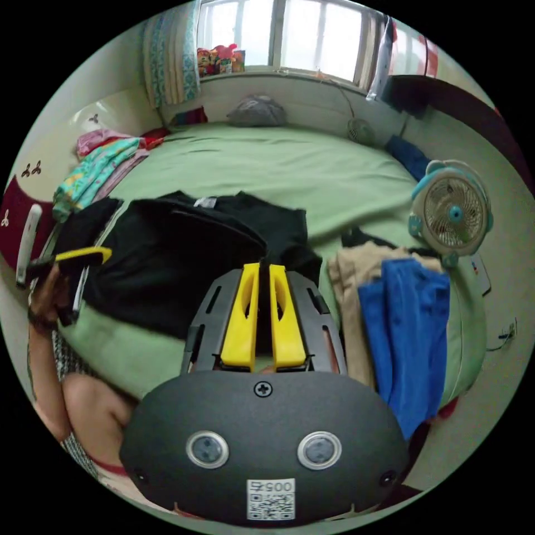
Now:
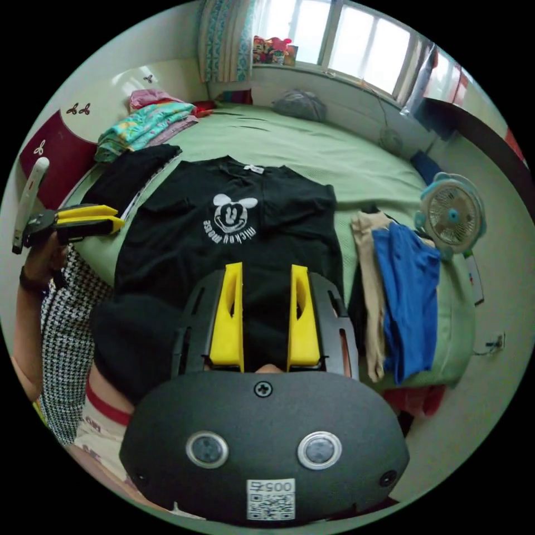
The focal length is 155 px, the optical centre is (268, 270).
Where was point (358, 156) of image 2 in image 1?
[328, 159]
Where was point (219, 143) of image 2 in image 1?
[165, 180]
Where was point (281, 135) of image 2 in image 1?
[235, 153]
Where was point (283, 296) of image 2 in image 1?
hidden
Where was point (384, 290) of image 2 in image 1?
[375, 376]
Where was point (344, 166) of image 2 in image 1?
[313, 176]
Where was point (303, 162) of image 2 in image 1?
[262, 184]
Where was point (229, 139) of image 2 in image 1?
[176, 172]
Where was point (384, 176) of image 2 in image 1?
[363, 176]
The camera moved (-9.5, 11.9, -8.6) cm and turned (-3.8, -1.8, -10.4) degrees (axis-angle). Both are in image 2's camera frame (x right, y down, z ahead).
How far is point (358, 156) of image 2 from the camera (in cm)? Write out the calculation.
In image 1: (328, 159)
Lens distortion: too large to triangulate
Estimated depth ~ 62.0 cm
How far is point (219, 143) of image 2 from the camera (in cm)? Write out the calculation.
In image 1: (165, 180)
Lens distortion: too large to triangulate
Estimated depth ~ 51.9 cm
